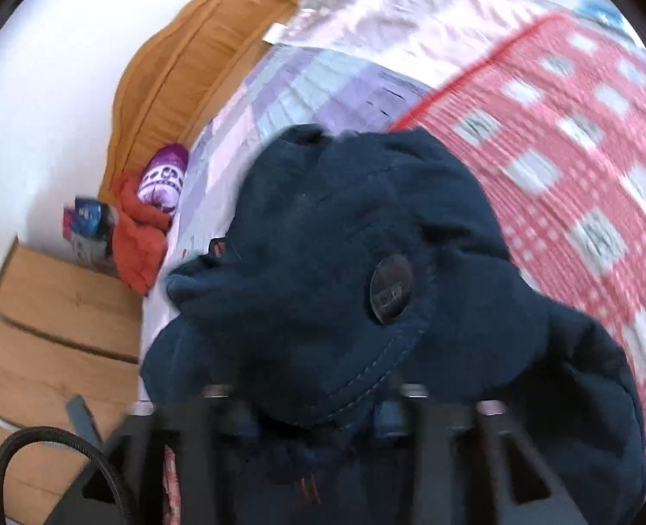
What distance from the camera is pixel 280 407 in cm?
8.3

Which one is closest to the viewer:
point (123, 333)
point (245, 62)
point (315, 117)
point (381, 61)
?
point (381, 61)

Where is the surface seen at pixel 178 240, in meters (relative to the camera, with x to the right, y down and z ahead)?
(-0.616, -0.098, 1.027)

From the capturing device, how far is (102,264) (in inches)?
74.89

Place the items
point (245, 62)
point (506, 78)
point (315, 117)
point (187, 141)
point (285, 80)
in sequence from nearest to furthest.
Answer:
point (506, 78)
point (315, 117)
point (285, 80)
point (245, 62)
point (187, 141)

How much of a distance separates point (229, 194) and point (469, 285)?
68.6 cm

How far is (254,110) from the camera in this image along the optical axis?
2.702 ft

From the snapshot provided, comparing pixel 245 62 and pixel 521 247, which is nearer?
pixel 521 247

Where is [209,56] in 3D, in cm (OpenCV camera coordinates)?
(-68.4, -126.4, 116.0)

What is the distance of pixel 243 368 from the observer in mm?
86

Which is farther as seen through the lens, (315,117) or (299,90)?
(299,90)

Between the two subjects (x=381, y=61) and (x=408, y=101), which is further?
(x=381, y=61)

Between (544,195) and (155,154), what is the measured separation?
6.574ft

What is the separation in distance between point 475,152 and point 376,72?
28.9cm

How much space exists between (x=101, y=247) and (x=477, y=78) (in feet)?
8.775

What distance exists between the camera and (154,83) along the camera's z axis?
3.794 ft

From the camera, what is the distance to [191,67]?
1.177 metres

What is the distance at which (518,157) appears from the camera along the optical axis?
175 millimetres

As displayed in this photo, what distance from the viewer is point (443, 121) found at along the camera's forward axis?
0.246 m

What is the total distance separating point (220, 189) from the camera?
2.513ft

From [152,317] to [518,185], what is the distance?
4.509 ft

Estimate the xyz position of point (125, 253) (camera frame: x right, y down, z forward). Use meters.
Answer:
(-1.152, -0.062, 1.256)

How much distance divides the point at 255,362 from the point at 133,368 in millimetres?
2385
